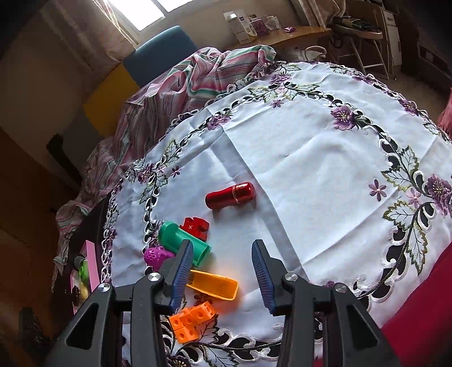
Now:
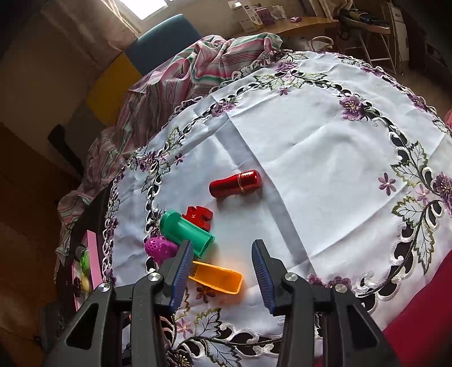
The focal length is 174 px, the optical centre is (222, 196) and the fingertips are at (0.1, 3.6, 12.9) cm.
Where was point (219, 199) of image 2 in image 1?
[214, 210]
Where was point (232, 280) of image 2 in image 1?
[228, 287]
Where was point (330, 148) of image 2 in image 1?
[320, 158]
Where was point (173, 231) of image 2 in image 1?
[171, 241]
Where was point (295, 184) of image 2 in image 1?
[287, 195]
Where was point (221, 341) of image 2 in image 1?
[219, 346]
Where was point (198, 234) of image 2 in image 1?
[195, 244]
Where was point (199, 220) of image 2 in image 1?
[196, 230]
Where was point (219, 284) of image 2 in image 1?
[216, 291]
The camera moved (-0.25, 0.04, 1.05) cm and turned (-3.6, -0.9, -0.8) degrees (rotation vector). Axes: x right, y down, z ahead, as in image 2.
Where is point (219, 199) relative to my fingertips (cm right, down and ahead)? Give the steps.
Match in image 1: (214, 210)
Lens distortion: small
Without the rotation = (214, 210) rotated by (3.6, 0.9, 0.8) degrees = (217, 199)
Parallax in x = 217 - 219 = -2 px, too small to triangulate
Depth ~ 25.4 cm
Right of the camera = (x - centre x) * depth / focal length = (219 - 222) * 25.4 / 174 = -0.4 cm
Down from the camera = (y - centre y) * depth / focal length = (199 - 196) * 25.4 / 174 = 0.4 cm
From the fingertips = (right, down, depth) - fingertips = (-0.4, 0.4, 25.4) - (0.1, 3.6, 12.9) = (-0.5, -3.2, 12.5) cm
Between the fingers? no
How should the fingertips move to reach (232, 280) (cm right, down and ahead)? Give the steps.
Match in image 1: (228, 287)
Lens distortion: too large to triangulate
Depth ~ 17.3 cm
Right of the camera ~ 1.1 cm
Down from the camera ~ 9.1 cm
From the fingertips = (right, down, depth) - fingertips = (1.1, 9.1, 17.3) - (0.1, 3.6, 12.9) = (1.0, 5.5, 4.4) cm
Between the fingers? no
